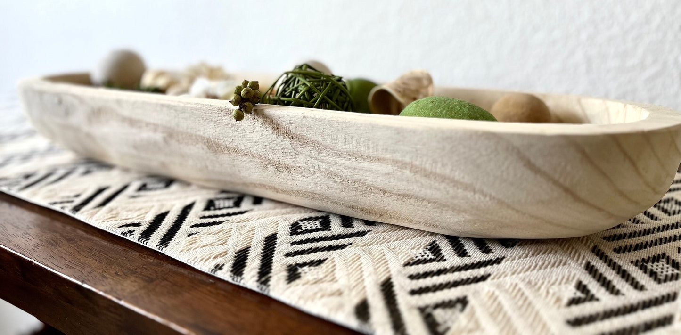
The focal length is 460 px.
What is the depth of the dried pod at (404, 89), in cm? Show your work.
Opposite edges: (369, 107), (432, 78)
Physical size ≈ 6.8 cm
Size in the image = √((432 - 369)² + (107 - 78)²) = 69 px
Distance = focal length · physical size / size in the image = 460 · 6.8 / 69 = 45.3 cm
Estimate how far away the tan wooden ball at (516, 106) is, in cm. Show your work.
Opposite edges: (489, 110), (550, 112)
Physical size ≈ 5.3 cm
Size in the image = √((550 - 489)² + (112 - 110)²) = 61 px
Distance = focal length · physical size / size in the image = 460 · 5.3 / 61 = 40.0 cm
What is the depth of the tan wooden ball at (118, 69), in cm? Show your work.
Opposite edges: (91, 71), (145, 71)
Physical size ≈ 8.0 cm
Size in the image = 145 - 91 = 54 px
Distance = focal length · physical size / size in the image = 460 · 8.0 / 54 = 68.1 cm
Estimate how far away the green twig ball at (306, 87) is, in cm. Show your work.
Opposite edges: (261, 97), (353, 106)
Physical size ≈ 7.6 cm
Size in the image = √((353 - 261)² + (106 - 97)²) = 92 px
Distance = focal length · physical size / size in the image = 460 · 7.6 / 92 = 38.0 cm
